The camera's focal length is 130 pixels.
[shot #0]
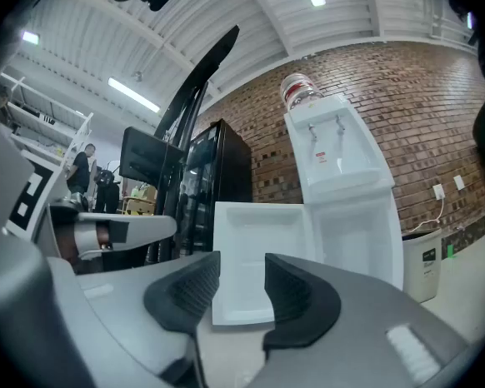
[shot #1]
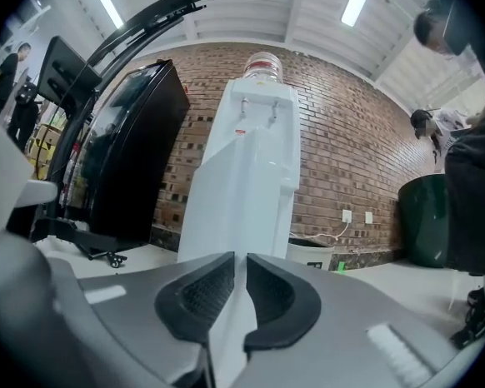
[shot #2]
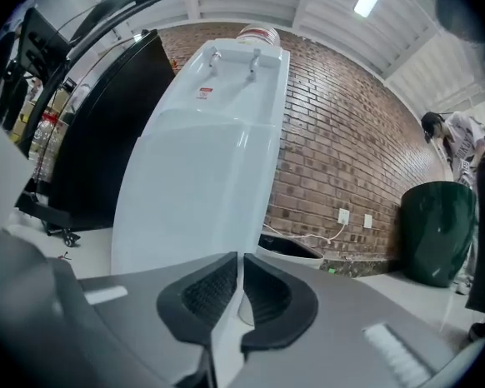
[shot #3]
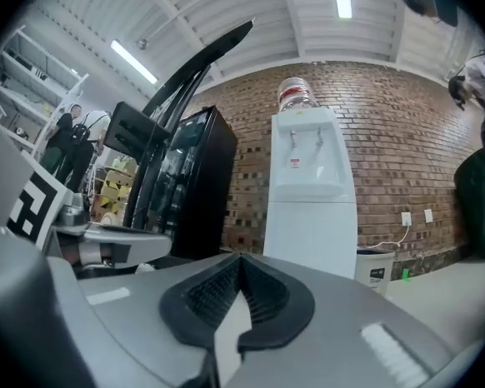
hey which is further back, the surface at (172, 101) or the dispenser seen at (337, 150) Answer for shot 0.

As for the surface at (172, 101) and the dispenser seen at (337, 150), the farther away is the surface at (172, 101).

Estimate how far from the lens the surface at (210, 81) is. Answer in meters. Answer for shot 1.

From where the picture was taken, the surface at (210, 81) is about 0.885 meters away.

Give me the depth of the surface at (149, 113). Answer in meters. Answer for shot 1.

The depth of the surface at (149, 113) is 0.469 meters.

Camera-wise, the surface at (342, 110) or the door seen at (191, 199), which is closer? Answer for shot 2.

Of the surface at (342, 110) and the door seen at (191, 199), nearest the camera position is the door seen at (191, 199).

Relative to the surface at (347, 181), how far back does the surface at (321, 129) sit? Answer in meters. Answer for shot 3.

Subtracting the depth of the surface at (347, 181) from that of the surface at (321, 129) gives 0.068 meters.

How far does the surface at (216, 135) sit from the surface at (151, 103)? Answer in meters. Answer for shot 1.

The vector from the surface at (151, 103) to the surface at (216, 135) has a length of 0.455 meters.

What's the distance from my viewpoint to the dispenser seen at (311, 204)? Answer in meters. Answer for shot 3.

From the look of it, the dispenser seen at (311, 204) is 0.377 meters from the camera.

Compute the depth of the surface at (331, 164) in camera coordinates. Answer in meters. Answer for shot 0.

From where the picture was taken, the surface at (331, 164) is about 0.381 meters away.

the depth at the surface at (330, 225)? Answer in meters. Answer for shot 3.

The camera is separated from the surface at (330, 225) by 0.337 meters.

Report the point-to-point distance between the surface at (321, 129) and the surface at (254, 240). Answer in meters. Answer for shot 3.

distance from the surface at (321, 129) to the surface at (254, 240) is roughly 0.719 meters

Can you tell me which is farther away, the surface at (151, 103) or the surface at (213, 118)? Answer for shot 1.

Of the surface at (151, 103) and the surface at (213, 118), the camera is farther from the surface at (213, 118).

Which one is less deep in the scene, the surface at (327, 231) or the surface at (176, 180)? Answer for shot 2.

Looking at the surface at (327, 231) and the surface at (176, 180), the camera sits closer to the surface at (176, 180).

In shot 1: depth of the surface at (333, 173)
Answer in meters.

The surface at (333, 173) appears at a camera distance of 0.776 meters.

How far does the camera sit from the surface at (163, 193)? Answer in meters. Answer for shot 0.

The camera is separated from the surface at (163, 193) by 0.635 meters.

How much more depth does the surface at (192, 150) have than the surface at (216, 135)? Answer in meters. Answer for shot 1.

The front-to-back separation from the surface at (216, 135) back to the surface at (192, 150) is 0.403 meters.

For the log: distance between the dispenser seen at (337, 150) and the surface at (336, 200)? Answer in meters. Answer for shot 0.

The segment joining the dispenser seen at (337, 150) and the surface at (336, 200) has a length of 0.197 meters.

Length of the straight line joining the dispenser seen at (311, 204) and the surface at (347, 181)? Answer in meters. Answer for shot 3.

The real-world distance between the dispenser seen at (311, 204) and the surface at (347, 181) is approximately 0.151 meters.

